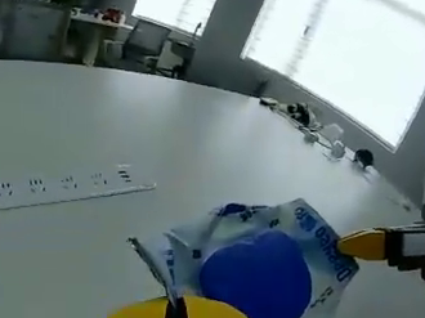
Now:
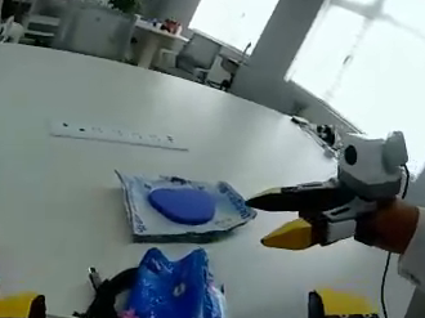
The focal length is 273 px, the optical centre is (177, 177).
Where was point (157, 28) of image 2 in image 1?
[99, 19]
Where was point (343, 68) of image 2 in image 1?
[303, 40]
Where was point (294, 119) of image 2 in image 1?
[262, 101]
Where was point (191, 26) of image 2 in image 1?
[135, 13]
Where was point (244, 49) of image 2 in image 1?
[193, 31]
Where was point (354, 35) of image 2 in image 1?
[313, 4]
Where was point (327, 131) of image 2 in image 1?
[300, 111]
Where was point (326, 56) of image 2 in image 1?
[284, 28]
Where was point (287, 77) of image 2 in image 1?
[244, 55]
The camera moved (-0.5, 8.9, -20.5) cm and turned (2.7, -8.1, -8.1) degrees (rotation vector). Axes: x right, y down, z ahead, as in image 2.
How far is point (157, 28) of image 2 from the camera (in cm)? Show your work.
Same point in image 1: (99, 19)
Lens distortion: too large to triangulate
Estimated depth ≈ 314.3 cm
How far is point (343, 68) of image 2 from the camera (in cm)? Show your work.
Same point in image 1: (303, 40)
Lens distortion: too large to triangulate
Estimated depth ≈ 212.5 cm
